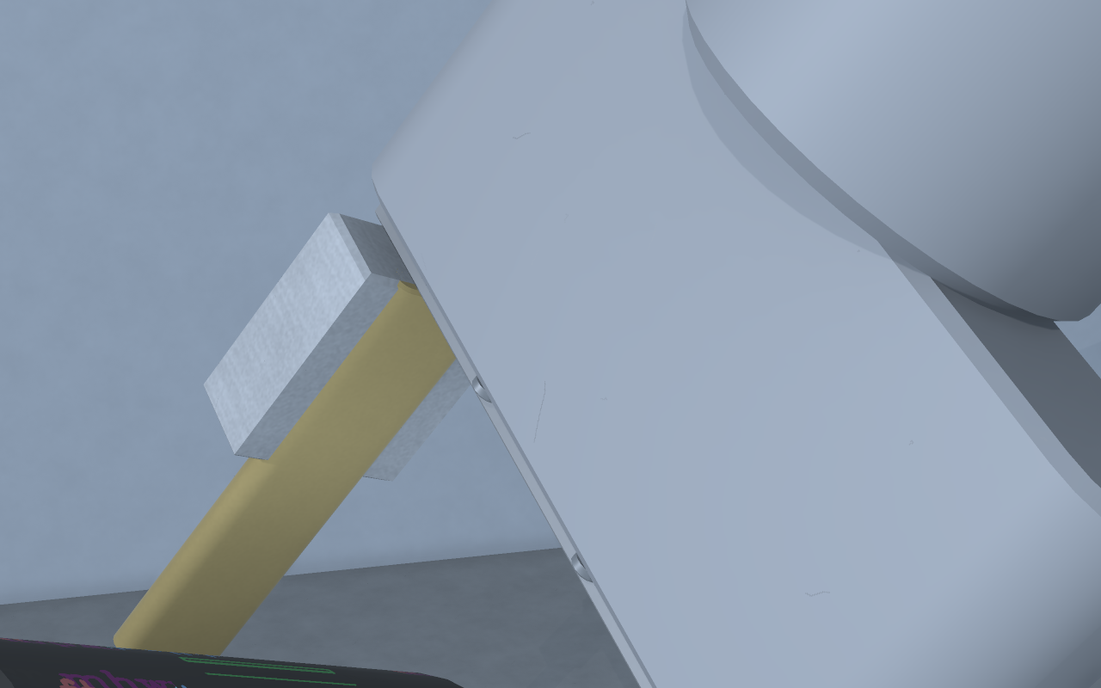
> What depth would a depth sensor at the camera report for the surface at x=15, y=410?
322 cm.
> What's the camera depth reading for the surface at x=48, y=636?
320 cm.
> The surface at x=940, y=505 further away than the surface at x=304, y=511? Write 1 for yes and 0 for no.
0
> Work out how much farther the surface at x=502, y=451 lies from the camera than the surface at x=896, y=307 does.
320 cm.
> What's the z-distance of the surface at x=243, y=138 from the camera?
317 cm.
